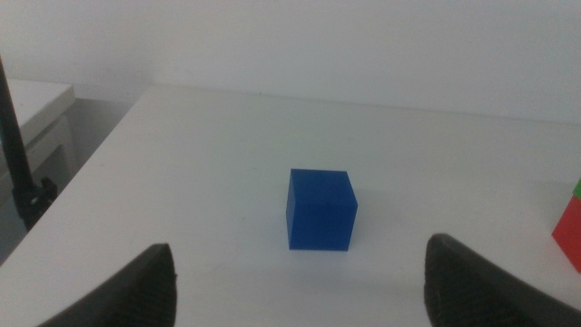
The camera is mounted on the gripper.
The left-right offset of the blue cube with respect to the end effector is 2.0 cm right.
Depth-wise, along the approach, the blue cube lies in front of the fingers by 18.3 cm.
